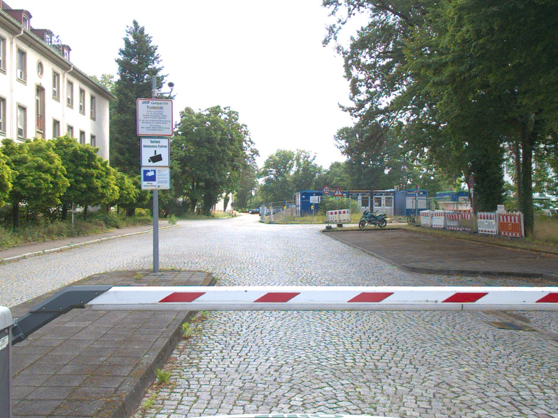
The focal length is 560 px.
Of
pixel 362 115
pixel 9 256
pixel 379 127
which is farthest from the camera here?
pixel 379 127

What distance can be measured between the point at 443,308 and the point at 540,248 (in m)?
18.7

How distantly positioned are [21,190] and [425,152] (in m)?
25.2

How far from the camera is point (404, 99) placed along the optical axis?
28792mm

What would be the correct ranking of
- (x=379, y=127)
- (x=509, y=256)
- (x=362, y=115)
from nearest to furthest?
(x=509, y=256)
(x=362, y=115)
(x=379, y=127)

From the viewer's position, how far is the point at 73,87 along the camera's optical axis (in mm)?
44988

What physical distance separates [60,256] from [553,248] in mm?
17151

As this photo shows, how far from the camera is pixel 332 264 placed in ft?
54.9

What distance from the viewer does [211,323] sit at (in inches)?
303

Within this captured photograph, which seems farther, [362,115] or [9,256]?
[362,115]

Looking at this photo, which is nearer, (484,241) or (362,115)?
(484,241)

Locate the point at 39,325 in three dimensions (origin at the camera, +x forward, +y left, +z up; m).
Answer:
(2.87, 1.23, -0.57)

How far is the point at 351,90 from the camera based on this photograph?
40.2m

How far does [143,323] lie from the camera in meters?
6.75

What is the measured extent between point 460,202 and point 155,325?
4734cm

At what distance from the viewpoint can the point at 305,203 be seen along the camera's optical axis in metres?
57.8

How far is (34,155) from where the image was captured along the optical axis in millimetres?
25752

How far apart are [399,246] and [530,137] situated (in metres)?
7.25

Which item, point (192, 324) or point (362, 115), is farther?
point (362, 115)

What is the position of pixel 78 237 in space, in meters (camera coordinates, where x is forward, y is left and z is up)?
(29.66, 10.60, -1.43)

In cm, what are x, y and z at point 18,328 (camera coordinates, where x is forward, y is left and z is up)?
(284, 132, -58)

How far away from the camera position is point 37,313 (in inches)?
115

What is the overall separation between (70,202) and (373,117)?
68.0ft
